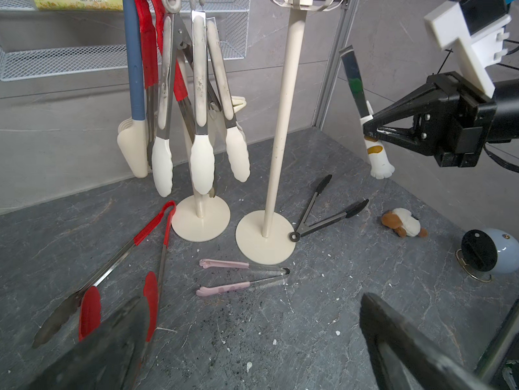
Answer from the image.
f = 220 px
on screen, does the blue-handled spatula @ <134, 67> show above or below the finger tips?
above
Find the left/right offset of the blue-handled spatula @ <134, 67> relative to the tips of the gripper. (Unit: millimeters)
left by 154 mm
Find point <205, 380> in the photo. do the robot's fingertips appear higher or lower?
higher
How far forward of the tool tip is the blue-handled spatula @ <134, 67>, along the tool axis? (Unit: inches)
about 10.0 in
